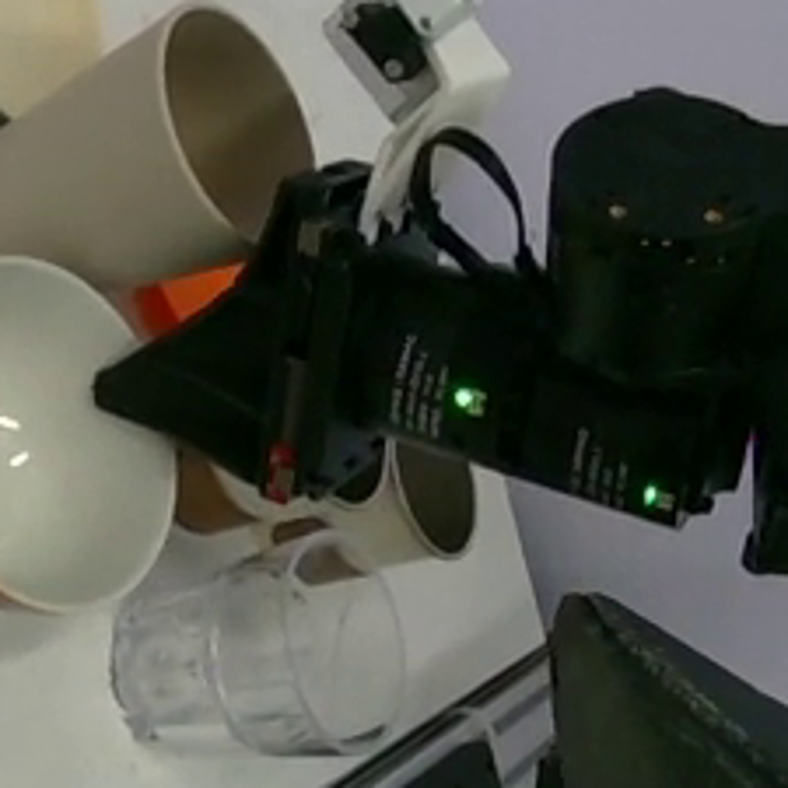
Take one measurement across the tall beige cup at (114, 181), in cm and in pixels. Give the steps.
Physical span ≈ 7.6 cm
Opposite edges: (52, 92), (180, 276)
Span in the image = sqrt((180 - 52)^2 + (276 - 92)^2) = 224 px
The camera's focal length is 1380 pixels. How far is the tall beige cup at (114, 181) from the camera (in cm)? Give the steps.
Depth = focal length * physical span / span in the image = 1380 * 7.6 / 224 = 46.8 cm
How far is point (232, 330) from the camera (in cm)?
44.8
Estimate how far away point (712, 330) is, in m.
0.343
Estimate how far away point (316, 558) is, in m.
0.513
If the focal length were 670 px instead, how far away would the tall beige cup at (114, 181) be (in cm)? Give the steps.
Depth = focal length * physical span / span in the image = 670 * 7.6 / 224 = 22.7 cm
